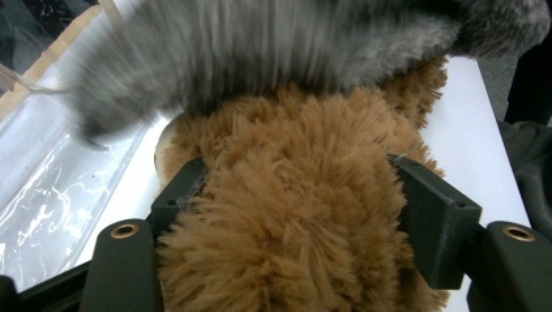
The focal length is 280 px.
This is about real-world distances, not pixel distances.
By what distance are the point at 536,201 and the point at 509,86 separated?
98.5 cm

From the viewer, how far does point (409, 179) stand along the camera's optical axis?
0.273 ft

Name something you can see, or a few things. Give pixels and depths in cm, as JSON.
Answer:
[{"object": "brown fur", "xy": [306, 247], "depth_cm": 6.6}]

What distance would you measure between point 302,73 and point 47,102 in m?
0.364

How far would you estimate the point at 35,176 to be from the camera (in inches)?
10.51

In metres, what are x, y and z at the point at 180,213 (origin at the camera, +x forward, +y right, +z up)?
(0.069, -0.023, -0.014)

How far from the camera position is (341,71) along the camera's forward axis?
10.1 cm

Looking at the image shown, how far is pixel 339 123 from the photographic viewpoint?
0.089 metres

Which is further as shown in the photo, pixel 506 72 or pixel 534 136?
pixel 506 72

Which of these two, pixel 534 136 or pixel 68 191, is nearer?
pixel 68 191

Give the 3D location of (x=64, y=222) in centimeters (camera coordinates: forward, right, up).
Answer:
(23.1, -17.4, -5.5)

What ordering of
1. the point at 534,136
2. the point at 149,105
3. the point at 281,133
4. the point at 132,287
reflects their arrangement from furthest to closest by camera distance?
1. the point at 534,136
2. the point at 149,105
3. the point at 281,133
4. the point at 132,287

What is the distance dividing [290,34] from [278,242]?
82mm

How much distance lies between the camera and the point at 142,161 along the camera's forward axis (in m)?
0.251

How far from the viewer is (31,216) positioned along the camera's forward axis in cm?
24.2

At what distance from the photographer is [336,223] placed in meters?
0.072

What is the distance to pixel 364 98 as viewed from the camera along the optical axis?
0.099 metres
